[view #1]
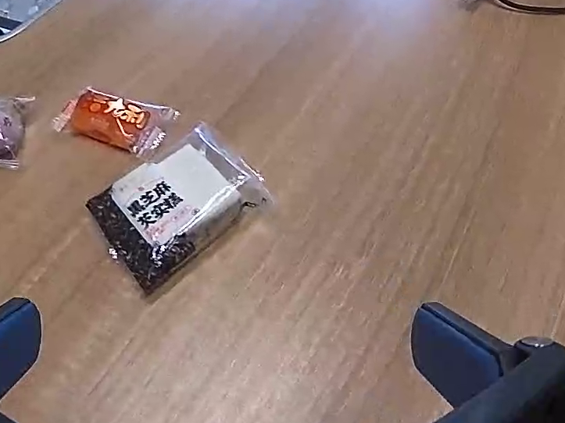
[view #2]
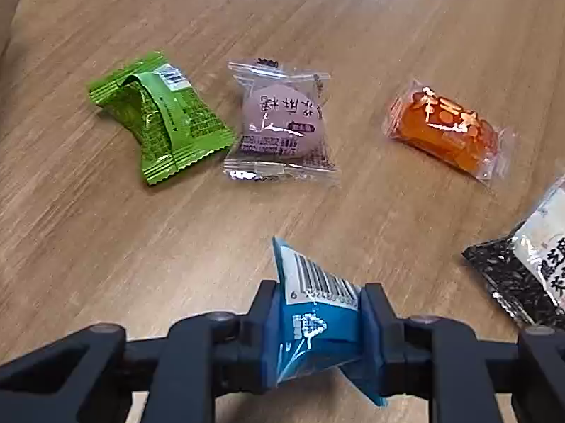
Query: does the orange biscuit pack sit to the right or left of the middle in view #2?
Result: Right
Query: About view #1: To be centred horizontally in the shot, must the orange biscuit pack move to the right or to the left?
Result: Right
